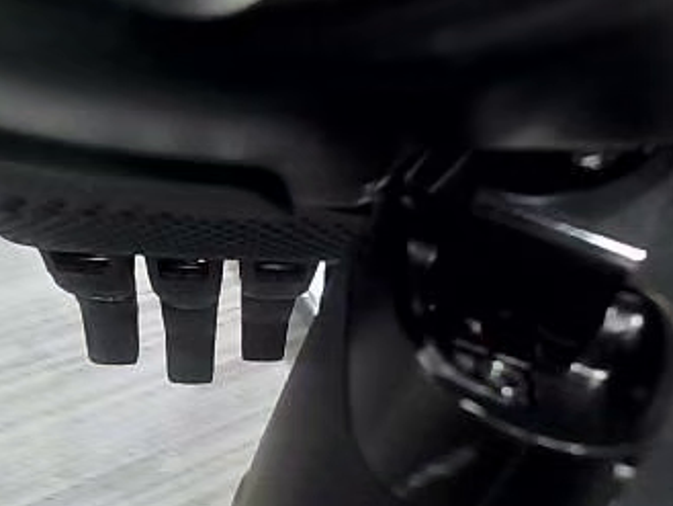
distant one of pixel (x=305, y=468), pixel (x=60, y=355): Pixel (x=60, y=355)
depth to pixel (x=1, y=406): 58.5 cm
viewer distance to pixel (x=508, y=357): 6.5 cm
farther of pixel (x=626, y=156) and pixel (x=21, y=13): Pixel (x=626, y=156)
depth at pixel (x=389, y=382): 6.2 cm
